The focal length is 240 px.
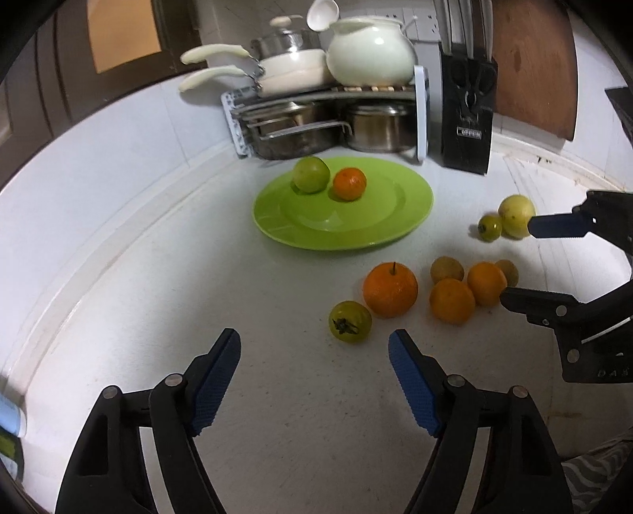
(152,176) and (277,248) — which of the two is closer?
(277,248)

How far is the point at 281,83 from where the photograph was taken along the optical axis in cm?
35.5

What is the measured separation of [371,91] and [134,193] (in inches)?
17.27

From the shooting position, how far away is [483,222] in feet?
0.679

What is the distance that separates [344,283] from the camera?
21.0 cm

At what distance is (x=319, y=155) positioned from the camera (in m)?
0.449

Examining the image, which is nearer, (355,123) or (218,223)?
(218,223)

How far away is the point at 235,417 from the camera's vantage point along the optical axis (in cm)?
14.0

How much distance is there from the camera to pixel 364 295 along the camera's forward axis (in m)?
0.174

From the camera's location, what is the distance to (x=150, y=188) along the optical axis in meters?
0.364

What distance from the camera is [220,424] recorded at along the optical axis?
0.448ft

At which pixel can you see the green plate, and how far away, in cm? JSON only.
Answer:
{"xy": [344, 233], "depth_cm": 24.5}

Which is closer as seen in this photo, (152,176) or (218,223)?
(218,223)

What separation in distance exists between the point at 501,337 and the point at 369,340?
0.359 ft

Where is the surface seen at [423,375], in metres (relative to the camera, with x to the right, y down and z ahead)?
(0.039, 0.038, 0.075)

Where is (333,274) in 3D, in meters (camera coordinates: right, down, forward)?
(0.018, 0.005, 0.220)

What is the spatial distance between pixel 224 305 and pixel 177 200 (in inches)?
12.59

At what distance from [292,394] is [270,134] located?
0.396 metres
